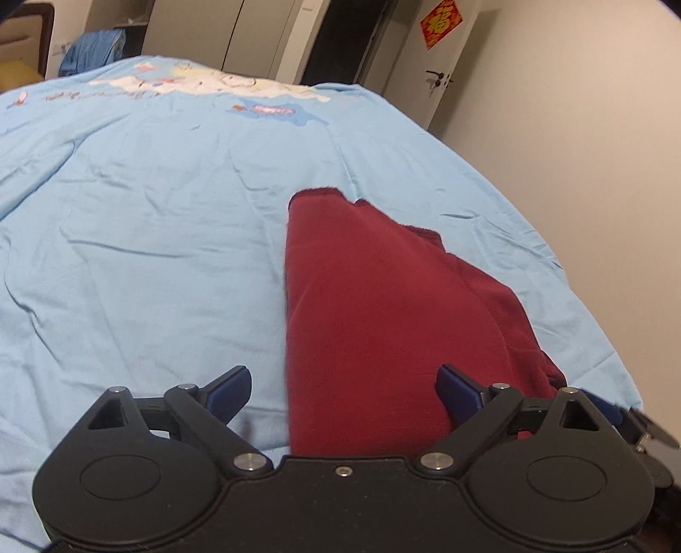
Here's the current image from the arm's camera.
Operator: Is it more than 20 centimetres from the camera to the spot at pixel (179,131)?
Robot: yes
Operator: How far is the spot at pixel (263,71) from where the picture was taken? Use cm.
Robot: 212.5 centimetres
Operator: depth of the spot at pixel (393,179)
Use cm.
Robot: 51.0 centimetres
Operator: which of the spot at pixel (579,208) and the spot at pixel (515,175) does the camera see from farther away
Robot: the spot at pixel (515,175)
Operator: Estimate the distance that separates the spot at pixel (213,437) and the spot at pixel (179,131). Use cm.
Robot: 51.9 centimetres
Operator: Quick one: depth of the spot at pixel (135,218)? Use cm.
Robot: 24.2 centimetres
